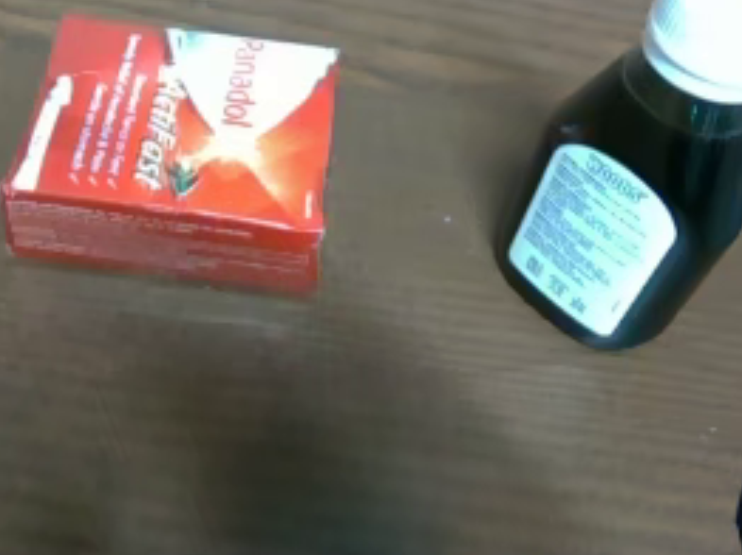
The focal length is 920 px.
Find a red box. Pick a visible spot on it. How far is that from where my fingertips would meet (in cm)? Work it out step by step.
Where the fingertips would meet: at (275, 483), depth ≈ 9.5 cm
Red box: at (168, 179), depth ≈ 24.3 cm
Forward = object depth − fingertip depth = 24.3 − 9.5 = 14.8 cm
Right of the fingertips ≈ -3.0 cm
Down from the fingertips ≈ -2.8 cm
Total distance = √(forward² + right² + down²) = √(14.8² + (-3.0)² + (-2.8)²) = 15.4 cm
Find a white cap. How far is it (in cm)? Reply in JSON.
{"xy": [734, 15], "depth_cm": 18.3}
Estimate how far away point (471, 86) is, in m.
0.321
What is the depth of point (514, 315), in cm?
26.0
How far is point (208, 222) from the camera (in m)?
0.240
